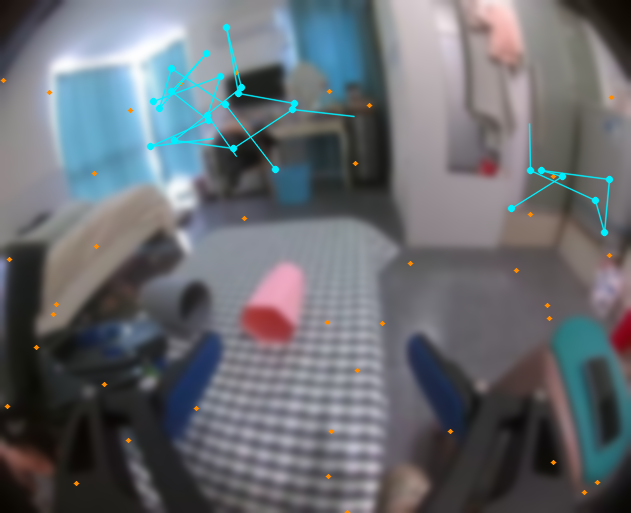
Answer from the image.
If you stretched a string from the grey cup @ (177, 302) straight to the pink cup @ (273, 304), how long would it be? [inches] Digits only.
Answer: 5.2
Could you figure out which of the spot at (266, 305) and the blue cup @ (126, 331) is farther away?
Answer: spot at (266, 305)
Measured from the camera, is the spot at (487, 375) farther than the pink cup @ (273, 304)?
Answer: yep
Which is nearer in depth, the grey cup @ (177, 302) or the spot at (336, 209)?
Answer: grey cup @ (177, 302)
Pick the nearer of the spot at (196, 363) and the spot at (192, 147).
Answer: spot at (196, 363)
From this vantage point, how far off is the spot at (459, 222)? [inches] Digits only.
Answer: 45.1
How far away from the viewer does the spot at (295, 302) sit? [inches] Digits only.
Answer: 10.9
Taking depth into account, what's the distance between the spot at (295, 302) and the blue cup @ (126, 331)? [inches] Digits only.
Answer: 7.3
